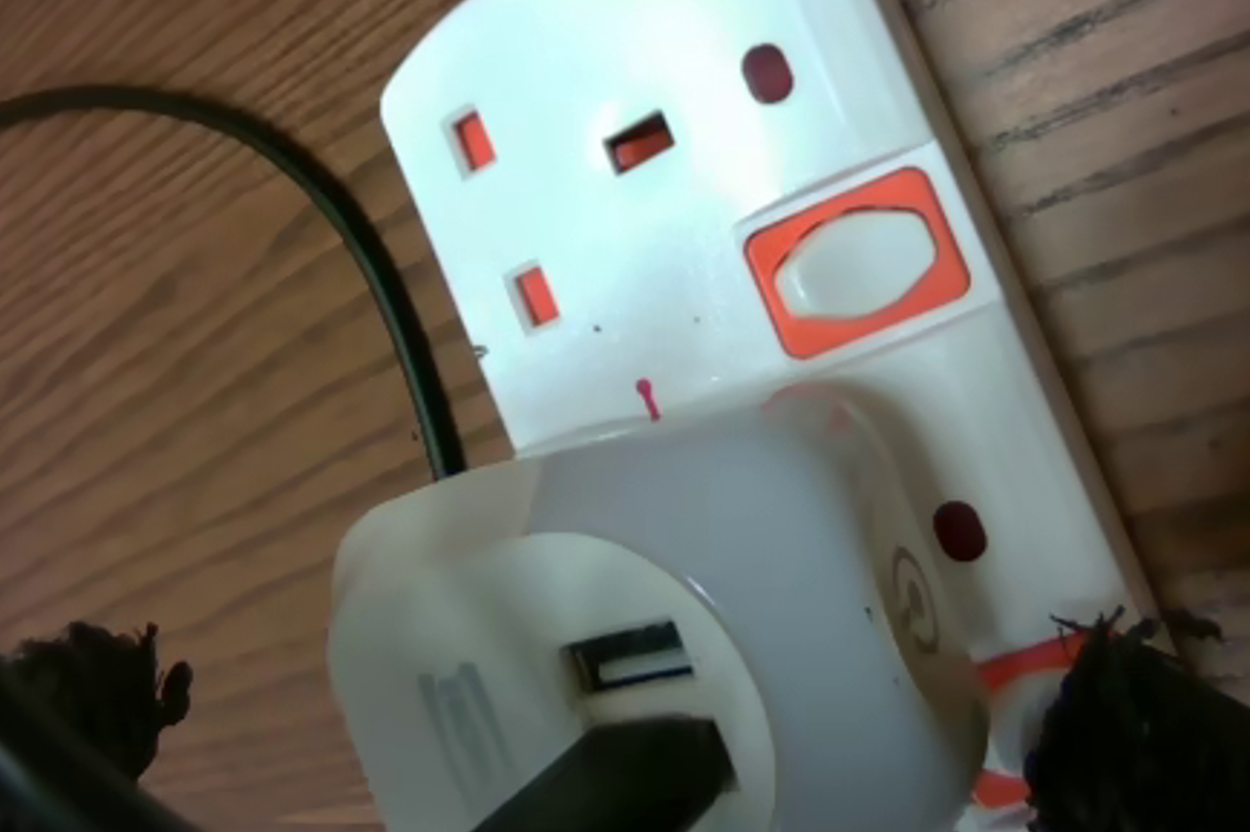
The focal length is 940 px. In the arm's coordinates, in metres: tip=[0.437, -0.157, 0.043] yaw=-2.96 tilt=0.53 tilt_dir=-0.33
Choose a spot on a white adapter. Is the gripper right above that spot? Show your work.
White adapter: pixel (652, 631)
Where the gripper would land: (611, 681)
Gap right in the picture ≈ 0.008 m
Gap up in the picture ≈ 0.012 m
Picture right, in the arm's axes = (cos(yaw), sin(yaw)) = (cos(-2.96), sin(-2.96)) = (-0.984, -0.181)
Picture up, in the arm's axes = (-sin(yaw), cos(yaw)) = (0.181, -0.984)
Move = gap right · picture right + gap up · picture up = 0.008 · (-0.984, -0.181) + 0.012 · (0.181, -0.984) = (-0.006, -0.013) m
New position = tip + move = (0.437, -0.157) + (-0.006, -0.013) = (0.431, -0.170) m
Length of the move = √((-0.006)² + (-0.013)²) = 0.014 m
Lined up (within 0.02 m)? 0.014 < 0.02, so yes
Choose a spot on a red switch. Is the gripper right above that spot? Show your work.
Red switch: pixel (859, 260)
Where the gripper would land: (611, 681)
Gap right in the picture ≈ 0.017 m
Gap up in the picture ≈ 0.042 m
Picture right, in the arm's axes = (cos(yaw), sin(yaw)) = (cos(-2.96), sin(-2.96)) = (-0.984, -0.181)
Picture up, in the arm's axes = (-sin(yaw), cos(yaw)) = (0.181, -0.984)
Move = gap right · picture right + gap up · picture up = 0.017 · (-0.984, -0.181) + 0.042 · (0.181, -0.984) = (-0.009, -0.044) m
New position = tip + move = (0.437, -0.157) + (-0.009, -0.044) = (0.428, -0.201) m
Length of the move = √((-0.009)² + (-0.044)²) = 0.045 m
Lined up (within 0.02 m)? 0.045 ≥ 0.02, so no
